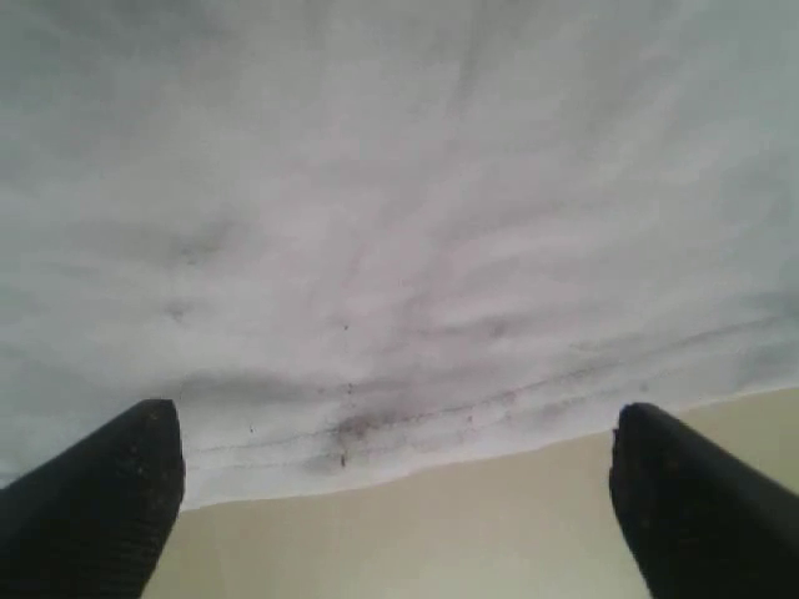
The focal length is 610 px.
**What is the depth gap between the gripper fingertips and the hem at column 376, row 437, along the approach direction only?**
~59 mm

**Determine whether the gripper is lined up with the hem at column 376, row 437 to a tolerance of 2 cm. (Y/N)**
N

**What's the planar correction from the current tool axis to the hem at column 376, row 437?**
5 mm left, 41 mm down

